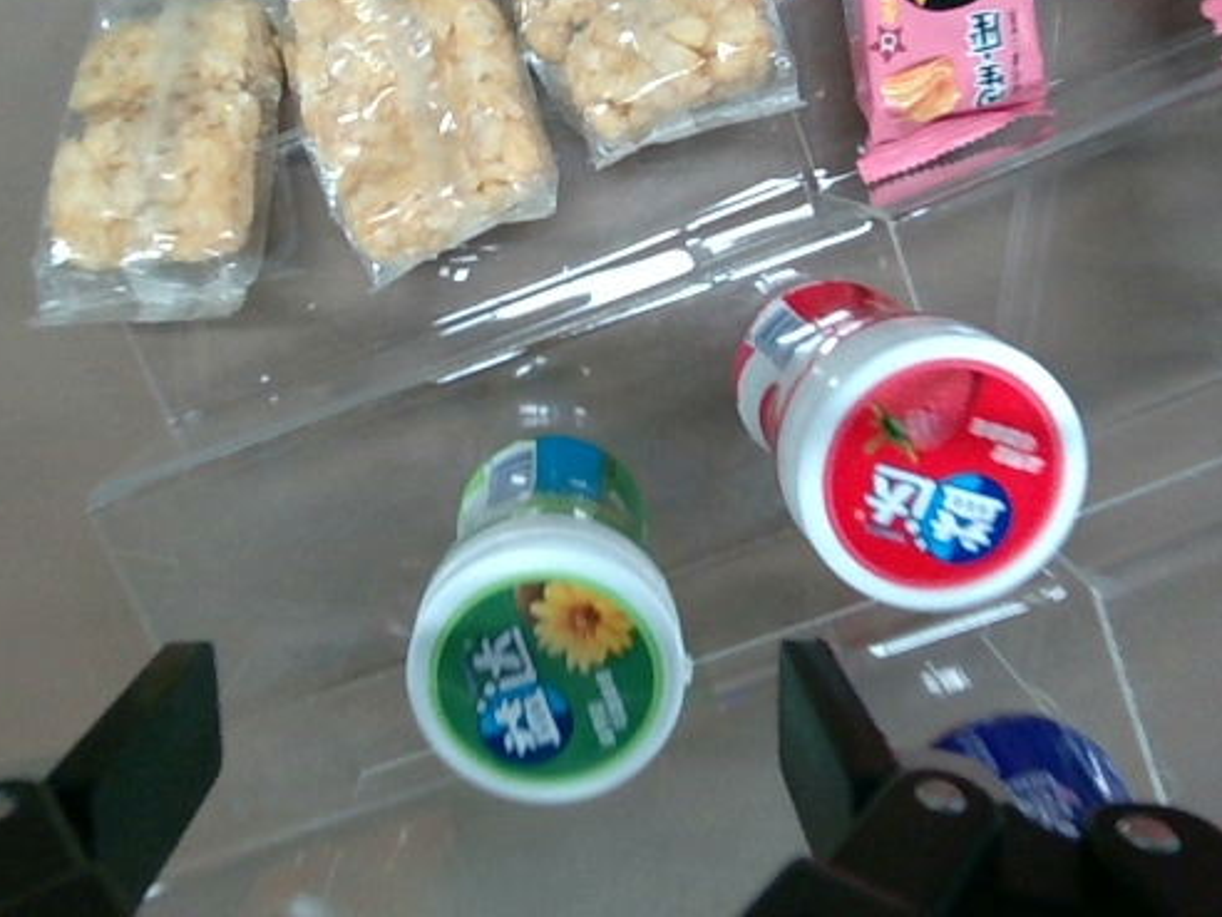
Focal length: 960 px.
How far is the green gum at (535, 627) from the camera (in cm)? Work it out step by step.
Physical size ~ 5.4 cm
Opposite edges: (406, 673), (666, 581)
Size in the image = sqrt((666 - 406)**2 + (673 - 581)**2) = 276 px
Distance = focal length * physical size / size in the image = 960 * 5.4 / 276 = 18.8 cm
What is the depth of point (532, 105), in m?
0.290
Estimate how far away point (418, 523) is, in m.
0.355
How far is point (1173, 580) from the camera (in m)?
0.358
